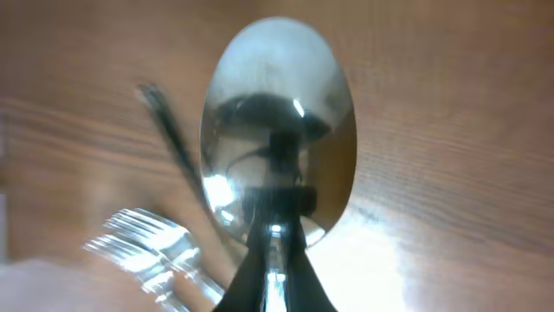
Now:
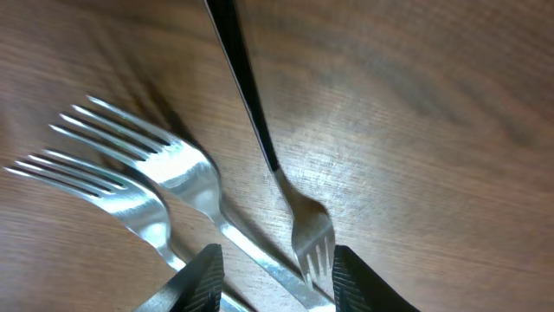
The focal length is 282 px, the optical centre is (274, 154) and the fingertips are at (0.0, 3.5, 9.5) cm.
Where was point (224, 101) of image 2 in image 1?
[192, 205]
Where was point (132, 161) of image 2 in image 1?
[144, 239]
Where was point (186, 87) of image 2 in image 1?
[173, 199]
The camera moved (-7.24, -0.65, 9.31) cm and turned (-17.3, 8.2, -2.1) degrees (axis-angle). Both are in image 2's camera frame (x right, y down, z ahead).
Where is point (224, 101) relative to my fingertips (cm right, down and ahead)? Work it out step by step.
Same point in image 1: (192, 205)
Lens distortion: small
Corrected for the turn = (192, 205) rotated by (17.3, -8.2, 2.1) degrees = (146, 115)
Parallax in x = 146 - 224 = -78 px
Pixels from centre = 146 - 274 = -128 px
Depth = (focal length × move right - pixels from centre × move ahead) / parallax = (282 × (-7.24) - (-128) × 9.31) / (-78) = (-2041.68 - (-1191.68)) / (-78) = -850 / (-78) = 10.9 cm
Right of the camera = (x - centre x) × depth / focal length = (224 - 274) × 10.9 / 282 = -1.9 cm
Down from the camera = (y - centre y) × depth / focal length = (101 - 154) × 10.9 / 282 = -2.0 cm
From the fingertips = (right, down, depth) - fingertips = (-1.9, -2.0, 10.9) - (0.0, 3.5, 9.5) = (-1.9, -5.5, 1.4) cm
If I closed now, would that point be between the fingertips? no
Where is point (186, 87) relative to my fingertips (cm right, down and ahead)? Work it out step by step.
Same point in image 1: (173, 199)
Lens distortion: small
Corrected for the turn = (173, 199) rotated by (17.3, -8.2, 2.1) degrees = (124, 108)
Parallax in x = 124 - 186 = -62 px
Pixels from centre = 124 - 274 = -150 px
Depth = (focal length × move right - pixels from centre × move ahead) / parallax = (282 × (-7.24) - (-150) × 9.31) / (-62) = (-2041.68 - (-1396.5)) / (-62) = -645.18 / (-62) = 10.4 cm
Right of the camera = (x - centre x) × depth / focal length = (186 - 274) × 10.4 / 282 = -3.2 cm
Down from the camera = (y - centre y) × depth / focal length = (87 - 154) × 10.4 / 282 = -2.5 cm
From the fingertips = (right, down, depth) - fingertips = (-3.2, -2.5, 10.4) - (0.0, 3.5, 9.5) = (-3.2, -6.0, 0.9) cm
If I closed now, would that point be between the fingertips? no
